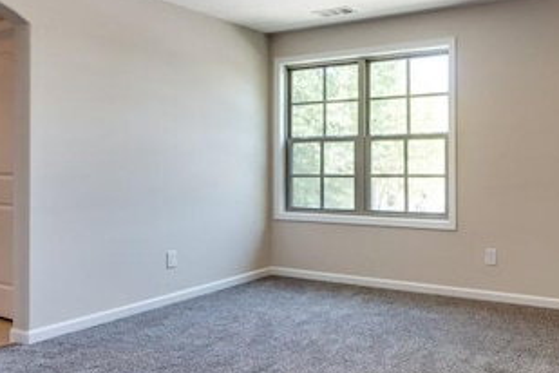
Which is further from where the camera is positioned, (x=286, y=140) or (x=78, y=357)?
(x=286, y=140)

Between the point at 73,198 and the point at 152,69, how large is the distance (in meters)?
1.17

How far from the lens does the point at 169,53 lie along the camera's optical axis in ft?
15.4

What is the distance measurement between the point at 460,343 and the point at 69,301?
2616mm

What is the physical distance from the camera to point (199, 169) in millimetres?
4990

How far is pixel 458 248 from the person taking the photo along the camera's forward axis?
4.49m

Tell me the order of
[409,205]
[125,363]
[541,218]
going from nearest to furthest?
[125,363] → [541,218] → [409,205]

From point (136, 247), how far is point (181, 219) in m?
0.47

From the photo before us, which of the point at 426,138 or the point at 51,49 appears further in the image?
the point at 426,138

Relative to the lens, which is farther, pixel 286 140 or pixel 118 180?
pixel 286 140

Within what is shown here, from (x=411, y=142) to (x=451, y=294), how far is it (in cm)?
135

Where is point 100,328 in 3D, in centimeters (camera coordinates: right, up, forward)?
(-118, -96, 416)

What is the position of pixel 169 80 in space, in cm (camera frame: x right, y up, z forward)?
(-86, 86, 470)

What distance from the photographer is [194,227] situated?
4957mm

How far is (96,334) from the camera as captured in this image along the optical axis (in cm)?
403

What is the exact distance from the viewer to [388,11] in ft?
15.2

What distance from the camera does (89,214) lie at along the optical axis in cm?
422

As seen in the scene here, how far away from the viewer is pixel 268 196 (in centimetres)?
570

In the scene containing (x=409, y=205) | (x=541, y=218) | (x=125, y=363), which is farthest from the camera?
(x=409, y=205)

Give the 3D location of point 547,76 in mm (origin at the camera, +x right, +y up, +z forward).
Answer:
(2053, 840, 3956)

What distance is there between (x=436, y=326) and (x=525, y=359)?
2.54 ft

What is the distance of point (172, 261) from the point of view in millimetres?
4790

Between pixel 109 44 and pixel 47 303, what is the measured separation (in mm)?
1829
